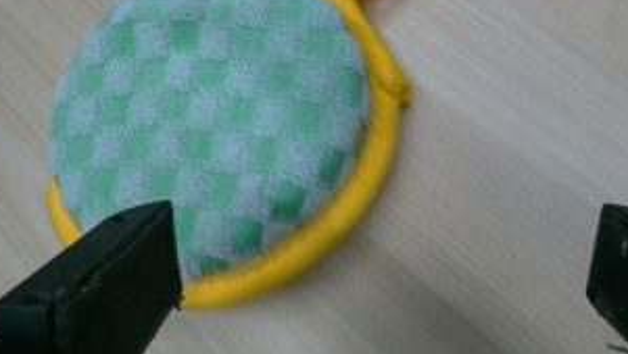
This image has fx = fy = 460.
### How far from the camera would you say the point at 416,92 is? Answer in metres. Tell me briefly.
0.157 m or so.

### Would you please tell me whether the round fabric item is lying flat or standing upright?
It is lying flat.

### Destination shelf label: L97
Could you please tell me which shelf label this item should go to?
It should go to the shelf labelled L97.

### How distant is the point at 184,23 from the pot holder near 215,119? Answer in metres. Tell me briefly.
About 0.034 m.

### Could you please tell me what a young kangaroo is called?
A joey

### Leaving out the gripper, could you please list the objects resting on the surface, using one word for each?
Potholder

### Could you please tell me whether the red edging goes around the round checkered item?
The edging is yellow, not red.

